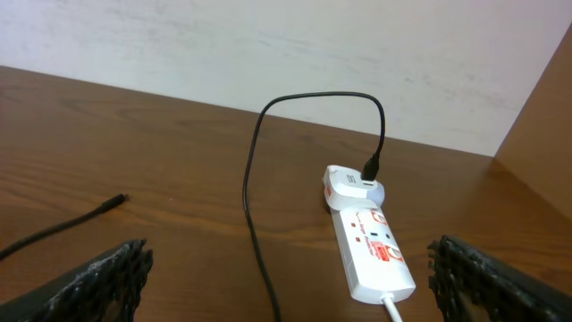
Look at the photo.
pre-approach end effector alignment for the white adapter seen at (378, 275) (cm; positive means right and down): 9.2, 15.0
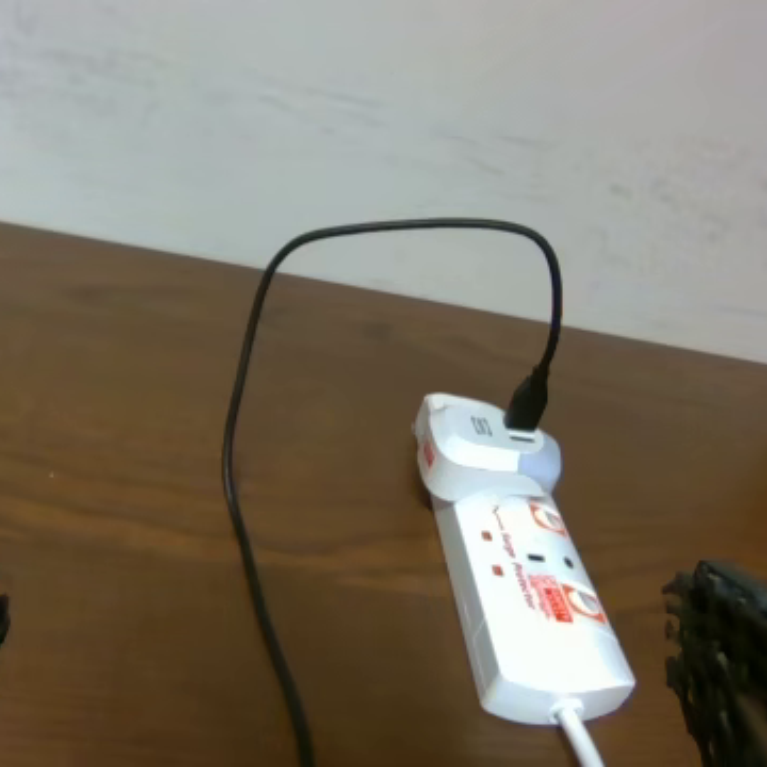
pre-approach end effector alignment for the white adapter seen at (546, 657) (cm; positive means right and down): 9.2, 15.0
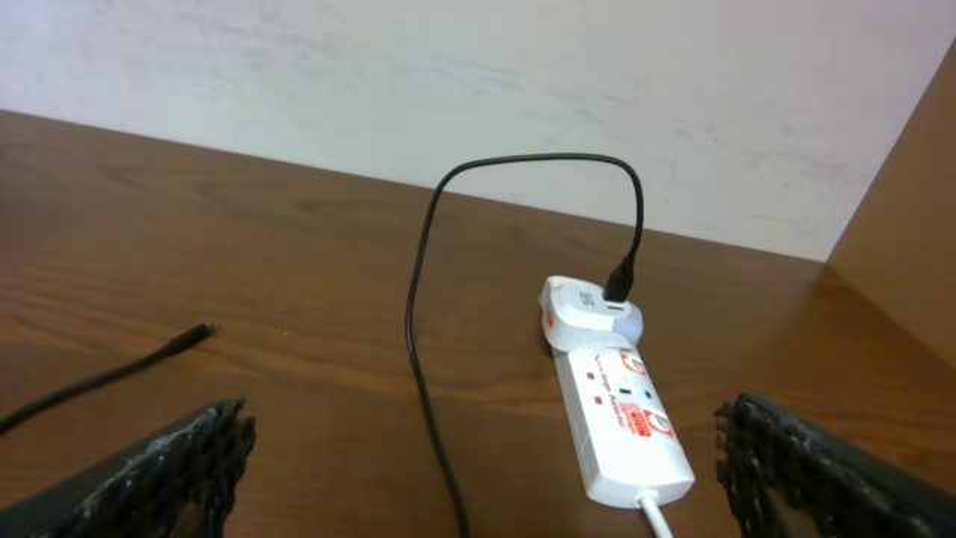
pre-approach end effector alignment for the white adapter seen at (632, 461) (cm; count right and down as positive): 9.2, 15.0
